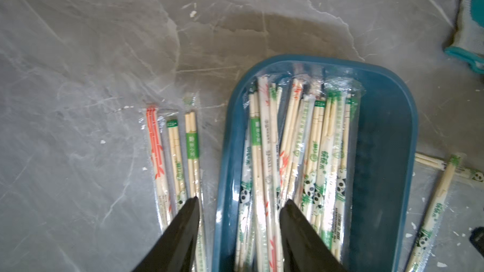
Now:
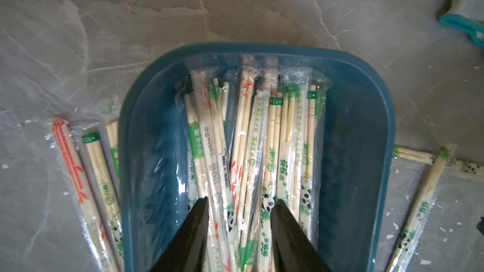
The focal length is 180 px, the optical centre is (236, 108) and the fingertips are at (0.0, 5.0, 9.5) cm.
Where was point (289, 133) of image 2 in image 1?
[330, 129]
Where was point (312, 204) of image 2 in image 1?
[346, 192]
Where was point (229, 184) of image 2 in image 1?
[278, 169]
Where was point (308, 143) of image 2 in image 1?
[344, 140]
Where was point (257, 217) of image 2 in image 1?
[298, 201]
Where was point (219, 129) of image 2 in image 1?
[275, 122]
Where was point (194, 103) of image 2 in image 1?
[258, 101]
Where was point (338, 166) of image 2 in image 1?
[367, 159]
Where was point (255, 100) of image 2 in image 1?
[302, 102]
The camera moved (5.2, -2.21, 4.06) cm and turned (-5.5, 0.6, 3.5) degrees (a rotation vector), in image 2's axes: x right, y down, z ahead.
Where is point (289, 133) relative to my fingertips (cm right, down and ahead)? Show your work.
In image 1: (330, 129)
Lens distortion: small
Without the rotation = (330, 129) rotated by (5.5, -0.6, -3.5) degrees = (328, 106)
Shift in x = 328 - 289 = 39 px
Pixels from centre = 328 - 236 = 92 px
Depth = (focal length · move right - pixels from centre · move ahead) / shift = (180 · 5.2 - 92 · 4.06) / 39 = (936 - 373.52) / 39 = 562.48 / 39 = 14.4 cm
Right of the camera = (x - centre x) · depth / focal length = (289 - 236) · 14.4 / 180 = 4.2 cm
Down from the camera = (y - centre y) · depth / focal length = (133 - 108) · 14.4 / 180 = 2.0 cm
Offset = (right, down, depth) - fingertips = (4.2, 2.0, 14.4) - (0.0, 5.0, 9.5) = (4.2, -3.0, 4.9) cm
Would the fingertips close on that exact spot? no
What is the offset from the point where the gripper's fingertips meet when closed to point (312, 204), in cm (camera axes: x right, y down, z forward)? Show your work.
In image 1: (346, 192)
Lens distortion: small
Without the rotation = (346, 192) rotated by (5.5, -0.6, -3.5) degrees = (344, 165)
Shift in y = 165 - 204 = -39 px
Pixels from centre = 165 - 108 = 57 px
Depth = (focal length · move down - pixels from centre · move ahead) / shift = (180 · (-2.21) - 57 · 4.06) / (-39) = (-397.8 - 231.42) / (-39) = -629.22 / (-39) = 16.1 cm
Right of the camera ≈ 6.8 cm
Down from the camera ≈ 8.1 cm
Offset = (right, down, depth) - fingertips = (6.8, 8.1, 16.1) - (0.0, 5.0, 9.5) = (6.8, 3.1, 6.6) cm
Would the fingertips close on that exact spot? no
